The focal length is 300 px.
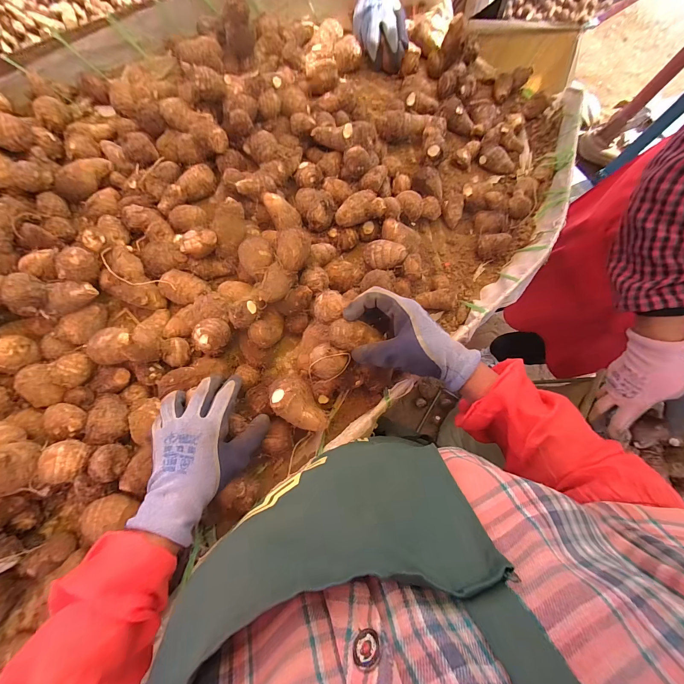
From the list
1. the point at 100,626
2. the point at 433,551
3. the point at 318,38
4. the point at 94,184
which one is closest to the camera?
the point at 433,551

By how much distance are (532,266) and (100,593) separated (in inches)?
24.28

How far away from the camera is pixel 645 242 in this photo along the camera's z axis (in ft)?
1.306

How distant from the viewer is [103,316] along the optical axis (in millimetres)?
443

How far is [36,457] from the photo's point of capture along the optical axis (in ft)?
1.095

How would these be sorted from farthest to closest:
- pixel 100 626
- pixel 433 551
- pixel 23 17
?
pixel 23 17 → pixel 100 626 → pixel 433 551

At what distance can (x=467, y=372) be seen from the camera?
32.7 cm

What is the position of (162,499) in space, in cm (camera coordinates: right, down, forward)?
(-17.8, 15.6, 30.2)

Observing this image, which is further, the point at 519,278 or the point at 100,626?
the point at 519,278

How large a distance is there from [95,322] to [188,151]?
30.9 cm

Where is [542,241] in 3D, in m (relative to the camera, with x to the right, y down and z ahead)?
(0.327, -0.164, 0.498)

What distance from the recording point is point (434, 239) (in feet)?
1.787

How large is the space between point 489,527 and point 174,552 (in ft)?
0.906

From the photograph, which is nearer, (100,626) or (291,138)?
(100,626)

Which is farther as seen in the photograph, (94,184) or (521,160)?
(521,160)

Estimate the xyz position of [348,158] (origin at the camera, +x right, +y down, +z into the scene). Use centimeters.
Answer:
(1.0, -28.8, 47.8)

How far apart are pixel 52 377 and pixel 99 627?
0.304 metres

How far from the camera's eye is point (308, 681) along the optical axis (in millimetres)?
133

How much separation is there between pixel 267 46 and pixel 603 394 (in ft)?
2.904

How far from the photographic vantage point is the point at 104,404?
0.387 m

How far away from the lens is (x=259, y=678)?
0.475 feet

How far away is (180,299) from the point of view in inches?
17.54

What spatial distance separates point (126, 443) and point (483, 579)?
1.389 feet
